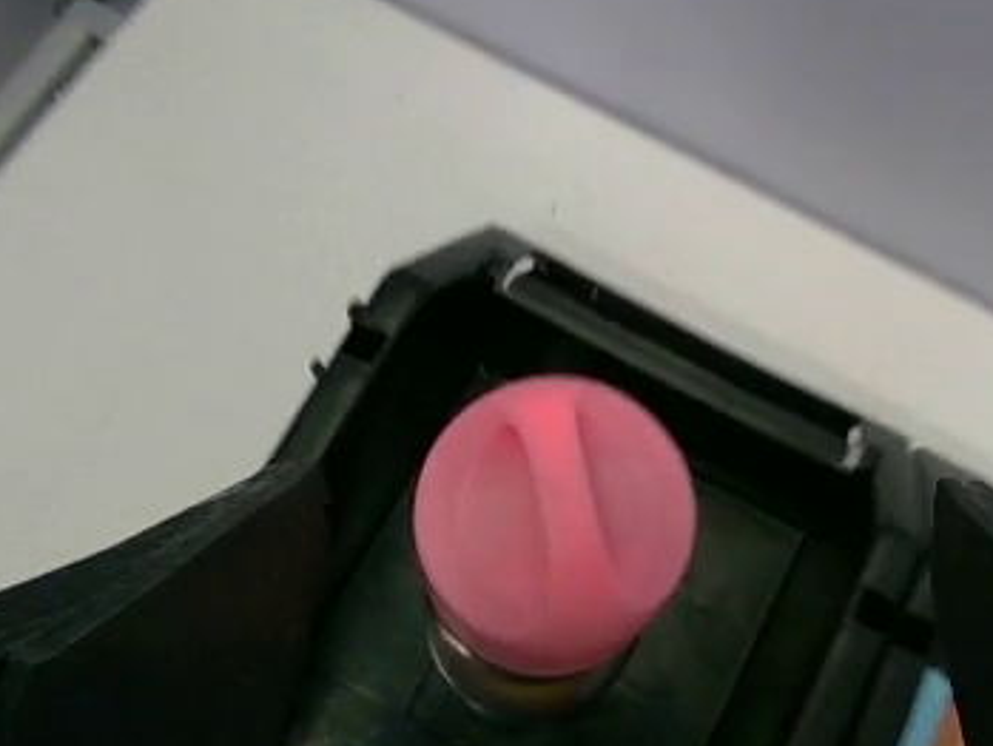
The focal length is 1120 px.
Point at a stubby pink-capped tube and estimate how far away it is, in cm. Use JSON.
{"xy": [556, 508], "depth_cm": 15.7}
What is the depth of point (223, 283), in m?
0.299
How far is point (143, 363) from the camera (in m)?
0.289
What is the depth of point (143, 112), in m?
0.312
